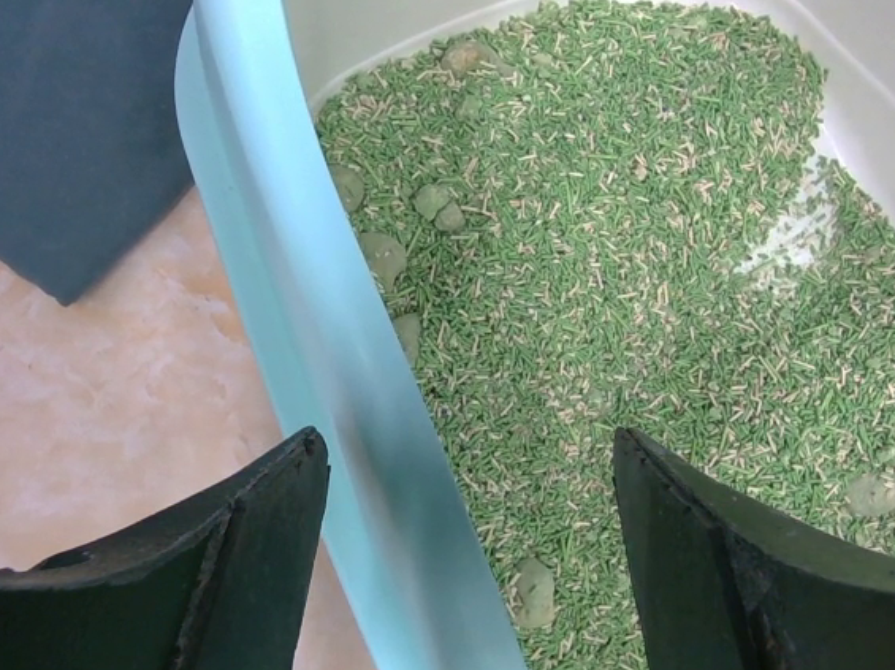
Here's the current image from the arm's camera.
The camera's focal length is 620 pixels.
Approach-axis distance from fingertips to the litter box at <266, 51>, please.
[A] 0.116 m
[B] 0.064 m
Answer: B
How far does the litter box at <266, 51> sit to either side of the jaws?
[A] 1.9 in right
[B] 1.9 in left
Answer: B
